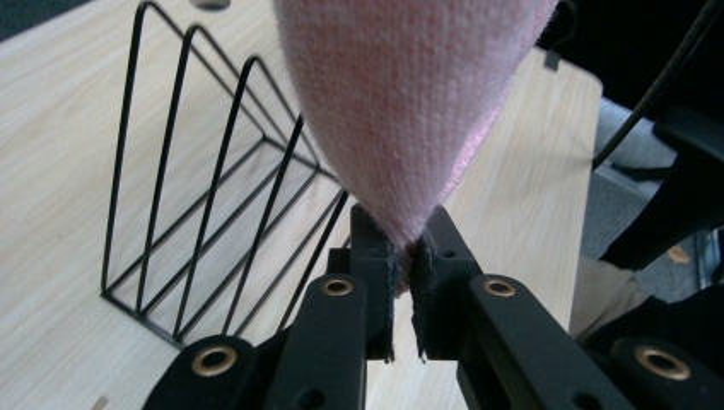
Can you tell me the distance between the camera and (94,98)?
0.352 m

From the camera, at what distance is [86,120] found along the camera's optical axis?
33.7 centimetres

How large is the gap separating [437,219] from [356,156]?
31 mm

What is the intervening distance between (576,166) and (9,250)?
1.795 ft

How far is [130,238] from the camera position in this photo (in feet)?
0.954

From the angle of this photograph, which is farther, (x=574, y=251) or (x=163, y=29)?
(x=163, y=29)

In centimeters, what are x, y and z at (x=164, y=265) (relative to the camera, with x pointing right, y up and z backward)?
(-15.2, -4.6, -28.5)

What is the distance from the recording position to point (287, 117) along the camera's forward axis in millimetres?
391

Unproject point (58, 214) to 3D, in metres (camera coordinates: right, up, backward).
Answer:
(-0.238, -0.007, -0.288)

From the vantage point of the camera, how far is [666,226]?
1.732ft

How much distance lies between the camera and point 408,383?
276 mm

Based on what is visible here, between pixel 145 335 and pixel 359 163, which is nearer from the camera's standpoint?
pixel 359 163

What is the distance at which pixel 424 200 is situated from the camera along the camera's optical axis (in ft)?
0.276

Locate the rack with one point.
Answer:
[212, 212]

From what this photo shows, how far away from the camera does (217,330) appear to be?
268 mm

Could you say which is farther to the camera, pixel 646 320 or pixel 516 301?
pixel 646 320

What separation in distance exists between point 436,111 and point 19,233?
1.124 feet

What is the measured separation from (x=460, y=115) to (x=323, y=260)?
257 millimetres
